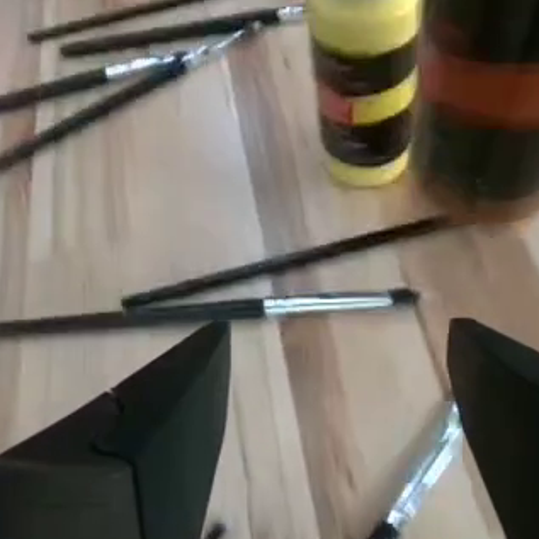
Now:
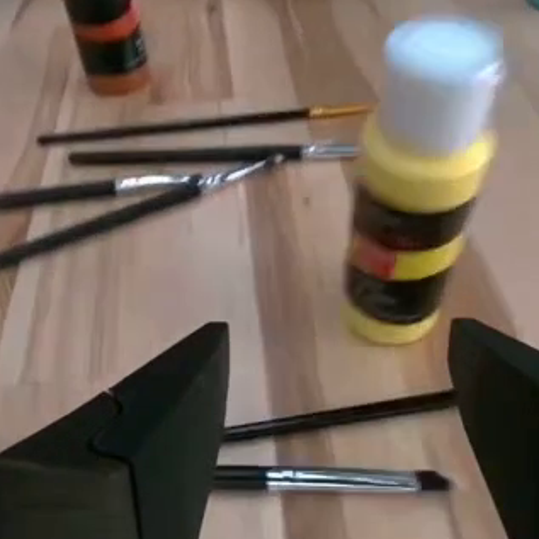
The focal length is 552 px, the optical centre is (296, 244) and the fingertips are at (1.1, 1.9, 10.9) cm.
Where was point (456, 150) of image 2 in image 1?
out of view
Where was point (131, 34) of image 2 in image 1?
out of view
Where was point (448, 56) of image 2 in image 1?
out of view
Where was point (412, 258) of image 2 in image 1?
[371, 102]
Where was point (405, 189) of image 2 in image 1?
[351, 37]
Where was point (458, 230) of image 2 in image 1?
[408, 68]
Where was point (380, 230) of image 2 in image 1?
[338, 80]
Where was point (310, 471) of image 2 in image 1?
[301, 297]
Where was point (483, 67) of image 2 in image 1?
out of view
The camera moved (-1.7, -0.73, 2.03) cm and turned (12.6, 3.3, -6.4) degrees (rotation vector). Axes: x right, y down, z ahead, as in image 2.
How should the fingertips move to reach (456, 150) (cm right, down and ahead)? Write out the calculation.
In image 1: out of view, so can't triangulate
Depth ≈ 13.0 cm
Right of the camera = (x - centre x) · depth / focal length = (456 - 296) · 13.0 / 552 = 3.8 cm
Down from the camera = (y - centre y) · depth / focal length = (150 - 244) · 13.0 / 552 = -2.2 cm
Offset = (right, down, depth) - fingertips = (3.8, -2.2, 13.0) - (1.1, 1.9, 10.9) = (2.7, -4.1, 2.1) cm
Between the fingers? no
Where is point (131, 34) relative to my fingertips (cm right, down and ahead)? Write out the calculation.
In image 1: out of view, so can't triangulate
Depth ≈ 27.1 cm
Right of the camera = (x - centre x) · depth / focal length = (131 - 296) · 27.1 / 552 = -8.1 cm
Down from the camera = (y - centre y) · depth / focal length = (34 - 244) · 27.1 / 552 = -10.3 cm
Offset = (right, down, depth) - fingertips = (-8.1, -10.3, 27.1) - (1.1, 1.9, 10.9) = (-9.2, -12.2, 16.2) cm
Between the fingers? no
